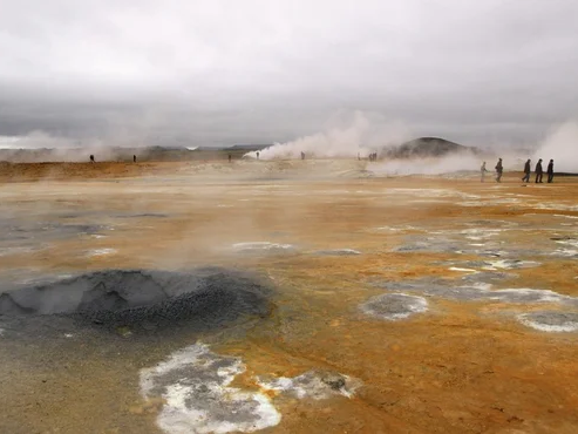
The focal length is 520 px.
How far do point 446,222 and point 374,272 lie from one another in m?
5.94

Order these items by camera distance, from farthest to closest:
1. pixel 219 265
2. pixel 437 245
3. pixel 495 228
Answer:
1. pixel 495 228
2. pixel 437 245
3. pixel 219 265

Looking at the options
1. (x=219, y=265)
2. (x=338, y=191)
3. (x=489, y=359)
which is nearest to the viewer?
(x=489, y=359)

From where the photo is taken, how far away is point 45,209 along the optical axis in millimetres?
16460

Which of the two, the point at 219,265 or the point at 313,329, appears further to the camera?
the point at 219,265

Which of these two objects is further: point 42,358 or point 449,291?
point 449,291

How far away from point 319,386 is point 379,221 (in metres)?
9.46

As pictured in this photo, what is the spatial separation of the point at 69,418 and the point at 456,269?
5.62m

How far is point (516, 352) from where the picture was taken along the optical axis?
4.38m

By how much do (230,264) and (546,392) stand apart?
5.09m

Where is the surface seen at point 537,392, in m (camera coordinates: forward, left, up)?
(3.68, -1.77, -1.25)

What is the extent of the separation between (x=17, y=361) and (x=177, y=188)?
2336cm

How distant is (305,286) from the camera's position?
659 centimetres

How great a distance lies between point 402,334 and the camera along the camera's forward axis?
191 inches

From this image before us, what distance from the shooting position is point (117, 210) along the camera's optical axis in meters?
15.9

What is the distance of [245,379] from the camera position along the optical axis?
3.96m

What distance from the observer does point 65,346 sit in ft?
15.4

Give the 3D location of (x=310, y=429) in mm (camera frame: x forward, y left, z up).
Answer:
(3231, -131, -1320)

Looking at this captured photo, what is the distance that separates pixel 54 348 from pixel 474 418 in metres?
3.51

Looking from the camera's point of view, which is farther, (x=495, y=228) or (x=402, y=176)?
(x=402, y=176)

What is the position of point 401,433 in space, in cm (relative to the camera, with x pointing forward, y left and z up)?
(319, -69, -133)

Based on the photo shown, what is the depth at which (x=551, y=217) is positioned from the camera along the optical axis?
43.5 ft

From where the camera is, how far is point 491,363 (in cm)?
418
